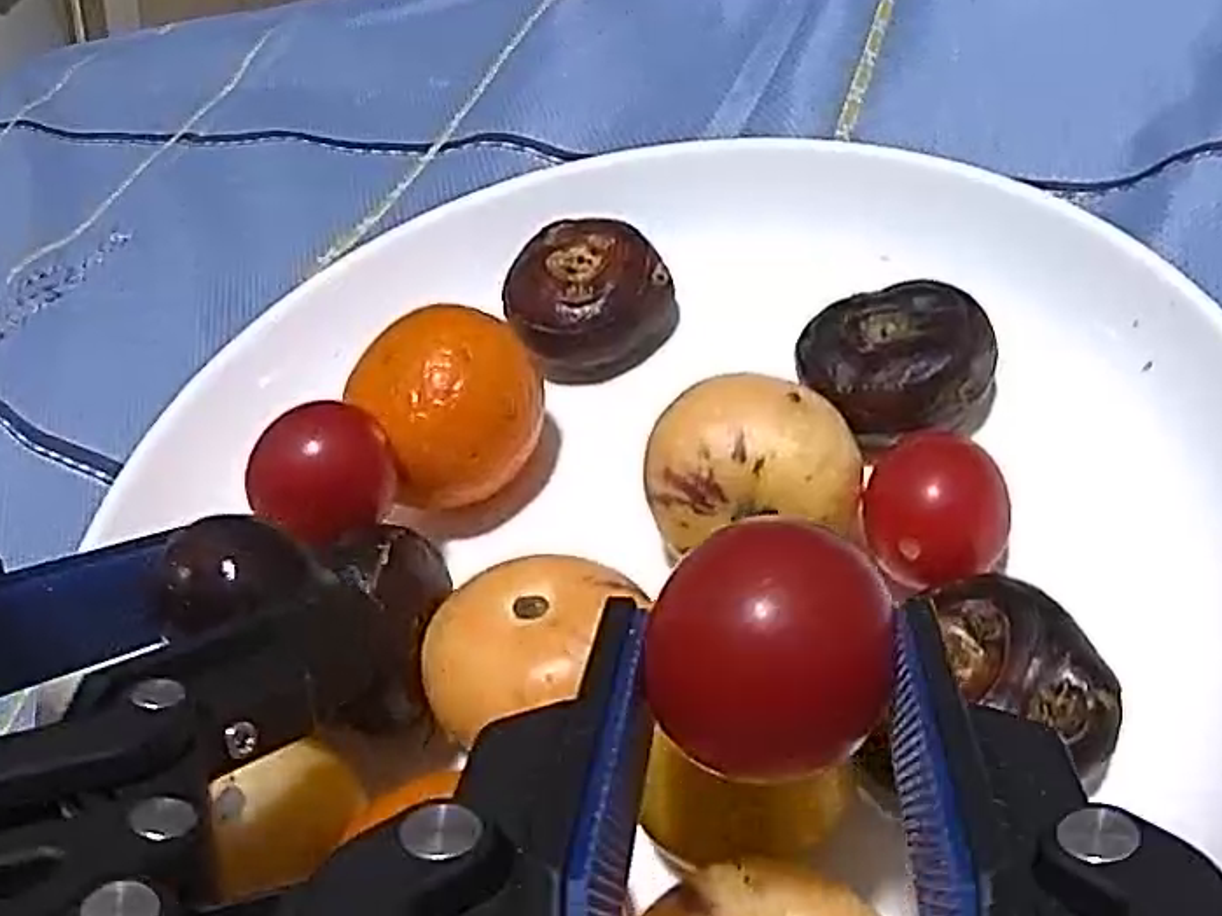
the depth move for the white plate at pixel column 1168, row 481 to reach the red tomato at pixel column 770, row 631, relative to the camera, is closer
Moving the red tomato at pixel column 770, row 631 over to the white plate at pixel column 1168, row 481 requires a horizontal shift in the frame to the right.
